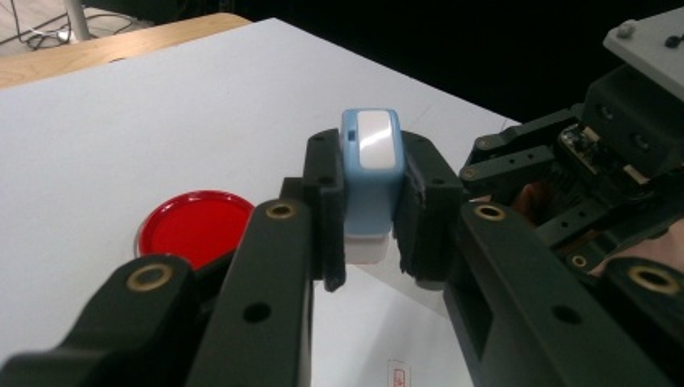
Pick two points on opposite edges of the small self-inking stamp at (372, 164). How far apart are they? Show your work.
True size ~ 4.9 cm
Edge pixels: (370, 111), (377, 262)
Size in pixels = sqrt((377 - 370)**2 + (262 - 111)**2) = 151 px
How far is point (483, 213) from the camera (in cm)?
7.6
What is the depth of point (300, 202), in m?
0.08
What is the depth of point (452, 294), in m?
0.08
